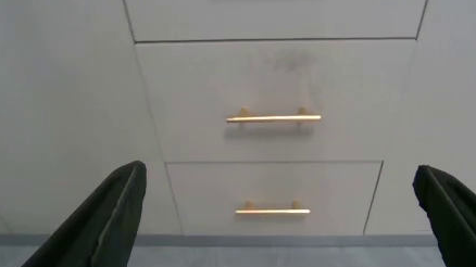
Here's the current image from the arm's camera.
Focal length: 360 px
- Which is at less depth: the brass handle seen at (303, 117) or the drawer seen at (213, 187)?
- The nearer to the camera, of the brass handle seen at (303, 117) and the drawer seen at (213, 187), is the brass handle.
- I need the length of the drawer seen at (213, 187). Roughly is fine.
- At its longest, the drawer seen at (213, 187) measures roughly 374 mm.
